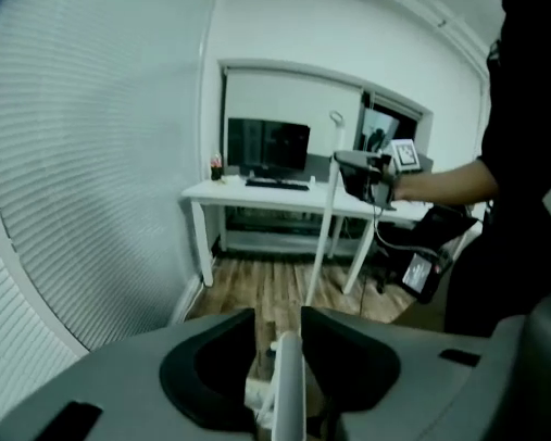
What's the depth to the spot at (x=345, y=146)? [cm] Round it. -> I'd say 148 cm.
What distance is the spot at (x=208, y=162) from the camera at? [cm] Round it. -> 124 cm or so.
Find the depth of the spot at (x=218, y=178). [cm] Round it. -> The depth is 116 cm.
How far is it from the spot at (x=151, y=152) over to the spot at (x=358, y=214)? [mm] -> Around 1133 mm, point to point.
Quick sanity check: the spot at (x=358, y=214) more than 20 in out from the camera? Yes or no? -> yes
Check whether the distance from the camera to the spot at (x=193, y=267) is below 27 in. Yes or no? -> no
